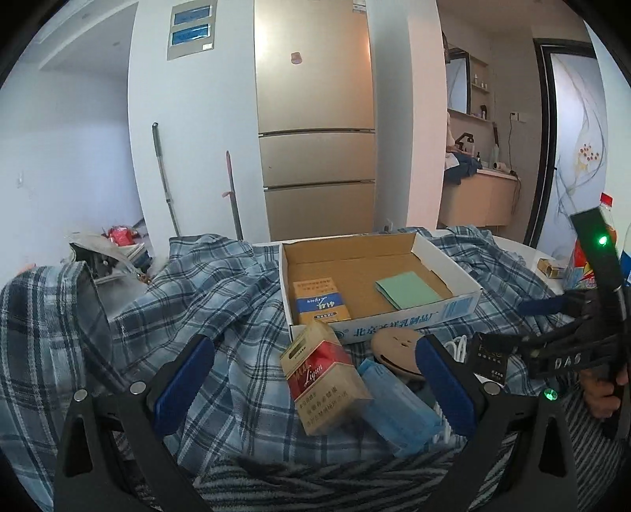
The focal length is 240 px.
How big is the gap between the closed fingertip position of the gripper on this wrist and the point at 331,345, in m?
0.064

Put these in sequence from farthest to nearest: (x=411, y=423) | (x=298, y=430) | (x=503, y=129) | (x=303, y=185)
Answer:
(x=503, y=129), (x=303, y=185), (x=298, y=430), (x=411, y=423)

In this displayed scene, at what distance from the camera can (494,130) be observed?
4.776 feet

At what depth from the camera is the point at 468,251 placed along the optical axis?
0.387 m

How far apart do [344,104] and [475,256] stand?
874 millimetres

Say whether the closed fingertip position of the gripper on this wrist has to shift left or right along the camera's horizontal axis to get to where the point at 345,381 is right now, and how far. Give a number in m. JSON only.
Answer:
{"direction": "right", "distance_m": 0.021}

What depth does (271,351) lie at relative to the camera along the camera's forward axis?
9.33 inches

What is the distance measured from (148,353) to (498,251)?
52.6 cm

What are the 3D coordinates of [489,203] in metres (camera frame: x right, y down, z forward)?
(1.223, -0.442, 1.342)

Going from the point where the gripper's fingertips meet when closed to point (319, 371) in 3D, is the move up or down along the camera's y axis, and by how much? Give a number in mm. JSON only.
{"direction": "down", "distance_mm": 46}

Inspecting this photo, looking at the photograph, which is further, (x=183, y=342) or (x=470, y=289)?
(x=470, y=289)

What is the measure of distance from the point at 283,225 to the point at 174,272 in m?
0.845

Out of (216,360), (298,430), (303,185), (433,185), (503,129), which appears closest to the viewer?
(298,430)

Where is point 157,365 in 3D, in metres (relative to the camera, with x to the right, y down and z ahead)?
(-0.162, 0.103, 0.195)

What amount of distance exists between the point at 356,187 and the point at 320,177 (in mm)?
178

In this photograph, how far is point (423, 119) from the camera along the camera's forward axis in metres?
1.028

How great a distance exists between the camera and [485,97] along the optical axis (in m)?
1.303

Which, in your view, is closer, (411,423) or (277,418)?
(411,423)

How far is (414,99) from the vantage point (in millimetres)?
966

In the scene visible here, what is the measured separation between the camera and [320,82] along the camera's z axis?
0.821m

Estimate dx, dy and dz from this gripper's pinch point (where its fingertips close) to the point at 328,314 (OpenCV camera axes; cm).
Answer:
(1.5, 1.9, 13.0)

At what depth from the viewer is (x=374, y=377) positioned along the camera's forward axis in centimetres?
16.5

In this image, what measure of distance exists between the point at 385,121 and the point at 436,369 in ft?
5.298

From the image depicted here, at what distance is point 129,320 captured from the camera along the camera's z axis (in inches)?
7.81

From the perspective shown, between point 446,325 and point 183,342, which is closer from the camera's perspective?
point 183,342

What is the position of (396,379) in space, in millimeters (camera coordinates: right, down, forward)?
(63, 87, 164)

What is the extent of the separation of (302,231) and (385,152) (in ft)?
2.668
